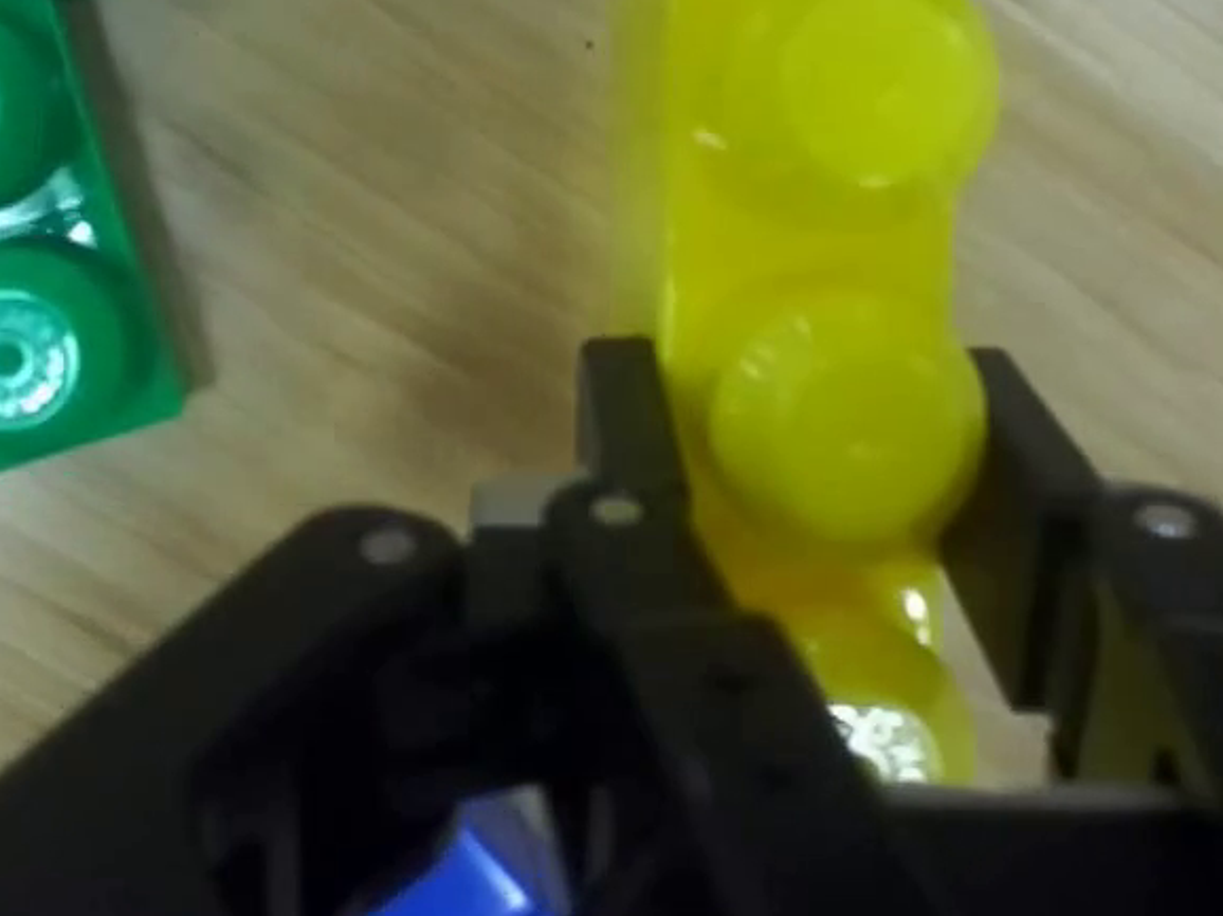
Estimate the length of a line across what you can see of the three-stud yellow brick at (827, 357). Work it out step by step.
Actual span ≈ 3.1 cm
Endpoints: (659, 353), (965, 361)
Apparent span = √((965 - 659)² + (361 - 353)²) = 306 px
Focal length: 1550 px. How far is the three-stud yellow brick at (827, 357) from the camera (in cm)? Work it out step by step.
Distance = focal length · actual span / apparent span = 1550 · 3.1 / 306 = 15.7 cm
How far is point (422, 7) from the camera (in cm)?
23.0
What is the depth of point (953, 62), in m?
0.15
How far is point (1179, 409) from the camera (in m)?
0.26
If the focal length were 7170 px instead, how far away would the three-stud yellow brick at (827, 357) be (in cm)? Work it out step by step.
Distance = focal length · actual span / apparent span = 7170 · 3.1 / 306 = 72.6 cm
